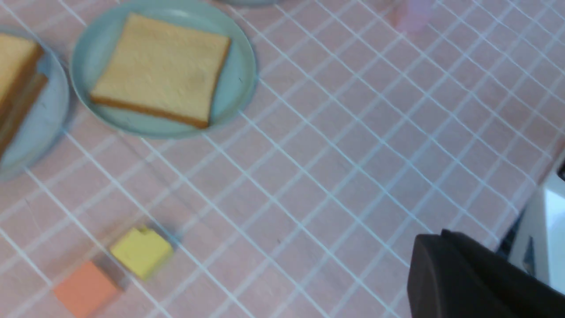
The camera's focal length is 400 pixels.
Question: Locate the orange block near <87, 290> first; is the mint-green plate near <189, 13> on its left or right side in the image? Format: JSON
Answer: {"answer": "right"}

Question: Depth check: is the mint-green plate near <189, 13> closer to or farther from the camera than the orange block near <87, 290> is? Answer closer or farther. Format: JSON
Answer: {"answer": "farther"}

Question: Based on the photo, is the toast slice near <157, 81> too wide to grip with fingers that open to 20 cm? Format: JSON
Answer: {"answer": false}

